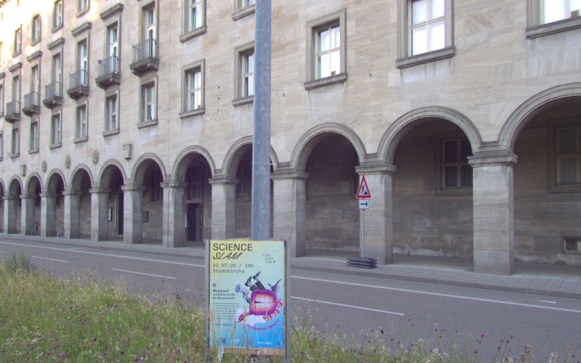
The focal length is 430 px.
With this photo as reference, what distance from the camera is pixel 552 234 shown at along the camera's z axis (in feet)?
49.9

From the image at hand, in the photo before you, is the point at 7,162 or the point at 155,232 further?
the point at 7,162

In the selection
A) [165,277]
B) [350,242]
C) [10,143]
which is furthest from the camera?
[10,143]

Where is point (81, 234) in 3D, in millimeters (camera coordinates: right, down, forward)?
(-16838, 4145, 32631)

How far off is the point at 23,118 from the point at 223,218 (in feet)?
78.1

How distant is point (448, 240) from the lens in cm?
1701

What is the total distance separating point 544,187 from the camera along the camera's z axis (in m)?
15.4

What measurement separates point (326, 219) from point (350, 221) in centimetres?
131

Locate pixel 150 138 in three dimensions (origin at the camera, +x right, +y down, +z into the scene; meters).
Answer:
(-7.60, -2.27, 22.50)

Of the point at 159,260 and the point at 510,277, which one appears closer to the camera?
the point at 510,277

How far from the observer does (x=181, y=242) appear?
21330 mm

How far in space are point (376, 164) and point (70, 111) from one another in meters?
22.4

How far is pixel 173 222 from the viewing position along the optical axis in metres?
21.1

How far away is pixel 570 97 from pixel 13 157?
36.5m

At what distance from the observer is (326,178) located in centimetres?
2020

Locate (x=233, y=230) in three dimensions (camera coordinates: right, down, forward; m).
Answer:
(-2.61, 2.19, 19.37)

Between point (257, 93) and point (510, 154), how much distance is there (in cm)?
1114

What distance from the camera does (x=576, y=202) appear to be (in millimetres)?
14935

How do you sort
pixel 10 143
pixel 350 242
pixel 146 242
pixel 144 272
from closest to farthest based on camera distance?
pixel 144 272 → pixel 350 242 → pixel 146 242 → pixel 10 143

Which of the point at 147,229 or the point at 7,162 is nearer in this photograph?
the point at 147,229

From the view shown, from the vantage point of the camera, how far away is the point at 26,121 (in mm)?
32081

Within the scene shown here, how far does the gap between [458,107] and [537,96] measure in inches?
77.3

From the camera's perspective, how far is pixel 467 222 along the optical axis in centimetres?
1665
